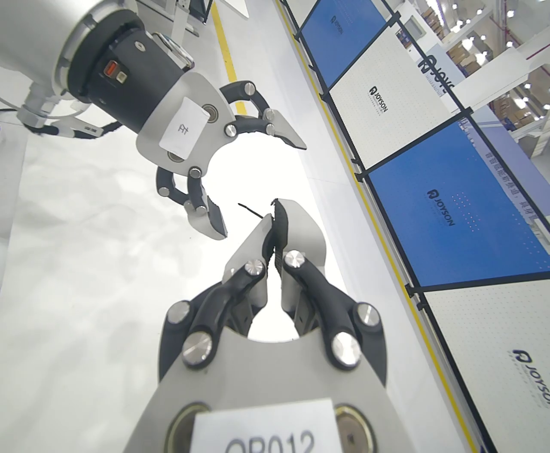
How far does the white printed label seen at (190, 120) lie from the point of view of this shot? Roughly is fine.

136mm

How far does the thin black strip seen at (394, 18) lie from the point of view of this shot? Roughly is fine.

1834mm

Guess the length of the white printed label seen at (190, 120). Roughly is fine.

40mm

